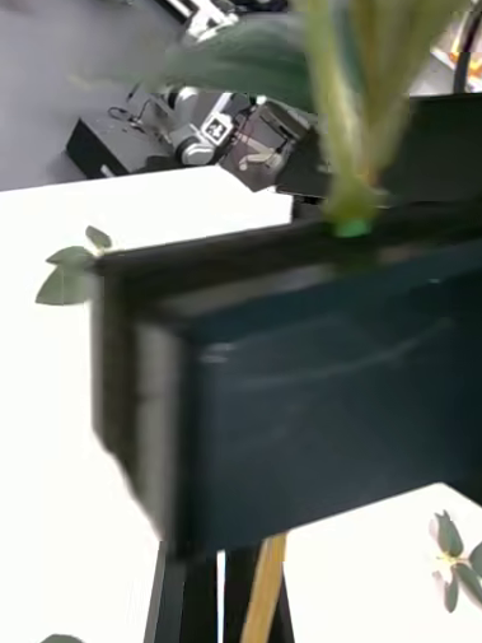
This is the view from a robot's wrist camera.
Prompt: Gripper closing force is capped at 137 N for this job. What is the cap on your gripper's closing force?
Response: 137 N

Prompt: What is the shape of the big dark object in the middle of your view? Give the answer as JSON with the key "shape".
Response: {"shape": "rectangular, box-like"}

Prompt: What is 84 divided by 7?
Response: 12

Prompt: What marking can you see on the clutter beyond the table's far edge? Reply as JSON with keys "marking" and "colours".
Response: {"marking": "square printed tag pattern", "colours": ["black", "white"]}

Prompt: what is distance of the grey floor at [9, 82] to the camera
In centimetres, please. A rough figure will do. Say it as you would aloud.
Response: Two hundred thirty-nine centimetres

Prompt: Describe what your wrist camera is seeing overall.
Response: A large dark box-like object fills the middle of the view above a white surface decorated with green leaves. Blurry green stems or leaves hang in front at the top. Behind the surface, a grey floor holds a jumble of dark and white equipment.

